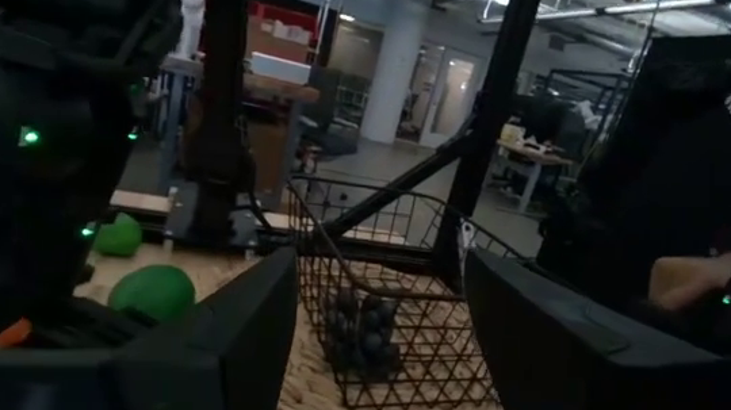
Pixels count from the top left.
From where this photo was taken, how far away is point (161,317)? 0.37 metres
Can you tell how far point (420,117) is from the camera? 5.40 metres
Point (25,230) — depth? 0.19 metres
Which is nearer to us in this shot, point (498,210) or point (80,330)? point (80,330)
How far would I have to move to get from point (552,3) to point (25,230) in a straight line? 5.70 metres
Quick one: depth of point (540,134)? 5.38 metres
